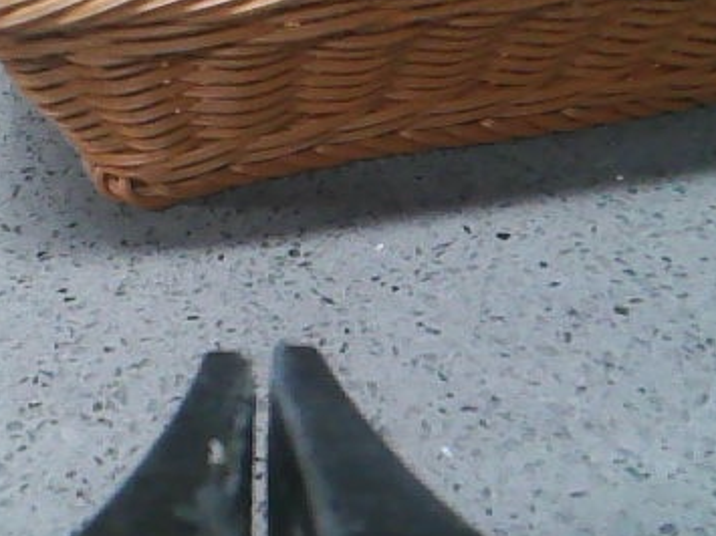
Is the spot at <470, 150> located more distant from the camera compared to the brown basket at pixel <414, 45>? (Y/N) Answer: Y
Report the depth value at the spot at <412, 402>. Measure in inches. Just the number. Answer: 6.9
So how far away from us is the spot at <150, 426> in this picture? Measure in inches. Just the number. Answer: 6.7
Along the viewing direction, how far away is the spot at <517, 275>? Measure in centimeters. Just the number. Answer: 20.1
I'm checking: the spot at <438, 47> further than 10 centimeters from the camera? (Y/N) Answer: Y
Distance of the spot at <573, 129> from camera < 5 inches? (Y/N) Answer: N
